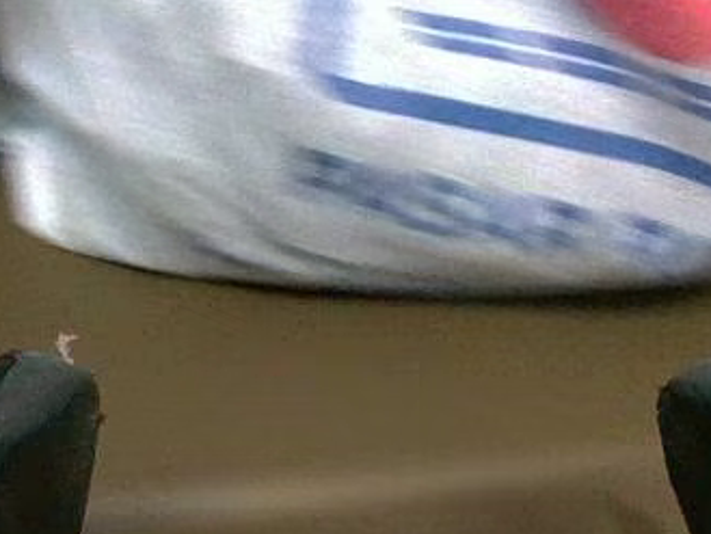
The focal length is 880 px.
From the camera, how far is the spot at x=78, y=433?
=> 88 mm or so.
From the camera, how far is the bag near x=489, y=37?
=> 192 mm or so.
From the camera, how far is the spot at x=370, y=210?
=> 206 mm or so.
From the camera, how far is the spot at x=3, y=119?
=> 241 mm or so.
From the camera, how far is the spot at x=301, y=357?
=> 217 mm or so.
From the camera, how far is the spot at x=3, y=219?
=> 245 mm or so.
